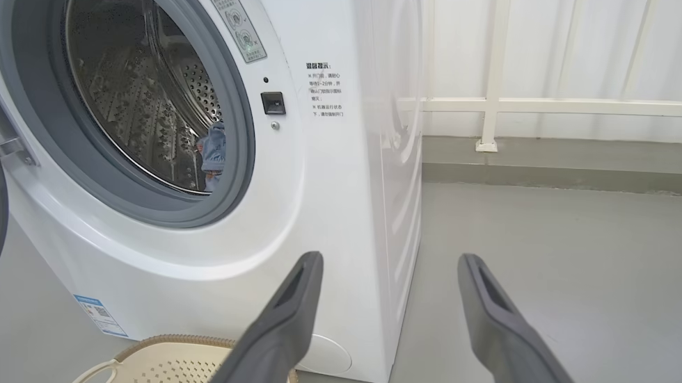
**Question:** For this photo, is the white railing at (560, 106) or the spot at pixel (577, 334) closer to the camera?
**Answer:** It's the spot at pixel (577, 334).

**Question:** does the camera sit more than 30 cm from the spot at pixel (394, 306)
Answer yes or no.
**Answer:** Yes

